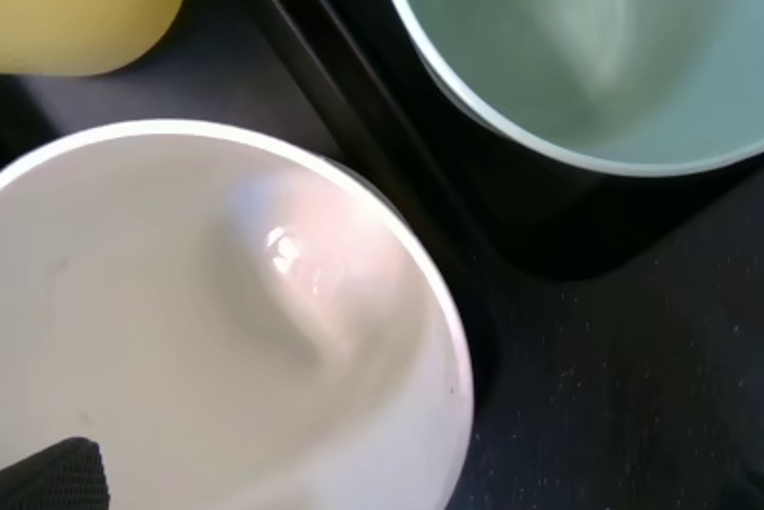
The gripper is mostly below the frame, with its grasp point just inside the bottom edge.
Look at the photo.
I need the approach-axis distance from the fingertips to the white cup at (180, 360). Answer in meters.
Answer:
about 0.049 metres
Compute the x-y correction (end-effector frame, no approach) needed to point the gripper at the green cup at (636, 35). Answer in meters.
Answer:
right 0.053 metres / up 0.055 metres
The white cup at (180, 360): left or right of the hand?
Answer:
left
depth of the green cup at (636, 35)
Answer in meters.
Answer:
about 0.149 metres
